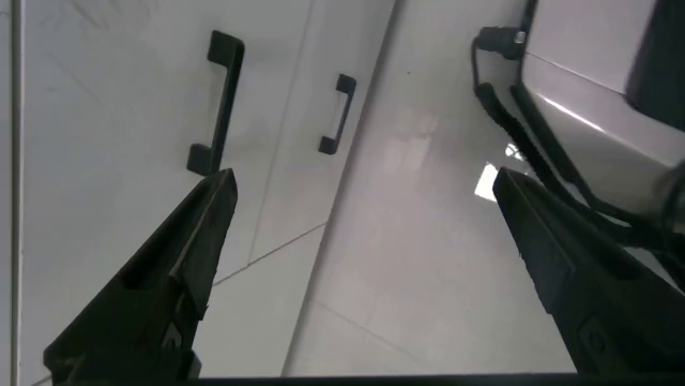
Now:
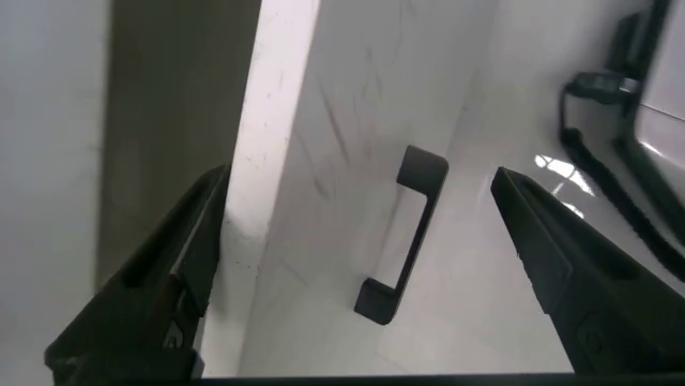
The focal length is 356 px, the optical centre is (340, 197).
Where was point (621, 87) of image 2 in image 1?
[516, 39]
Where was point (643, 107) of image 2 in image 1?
[527, 55]
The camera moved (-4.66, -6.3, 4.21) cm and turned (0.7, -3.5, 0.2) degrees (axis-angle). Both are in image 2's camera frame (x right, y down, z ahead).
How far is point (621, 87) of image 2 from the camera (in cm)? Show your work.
Same point in image 1: (516, 39)
Lens distortion: small
Without the rotation = (516, 39) rotated by (-0.7, 3.5, -0.2) degrees = (542, 38)
Disparity in x = 542 - 621 = -79 px
Pixels from centre = 542 - 340 = 202 px
Depth = (focal length * move right - pixels from centre * move ahead) / disparity = (356 * (-4.66) - 202 * 4.21) / (-79) = (-1658.96 - 850.42) / (-79) = -2509.38 / (-79) = 31.8 cm
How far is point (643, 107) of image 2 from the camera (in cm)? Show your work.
Same point in image 1: (527, 55)
Lens distortion: small
Without the rotation = (527, 55) rotated by (-0.7, 3.5, -0.2) degrees = (554, 54)
Disparity in x = 554 - 643 = -89 px
Pixels from centre = 554 - 340 = 214 px
Depth = (focal length * move right - pixels from centre * move ahead) / disparity = (356 * (-4.66) - 214 * 4.21) / (-89) = (-1658.96 - 900.94) / (-89) = -2559.9 / (-89) = 28.8 cm
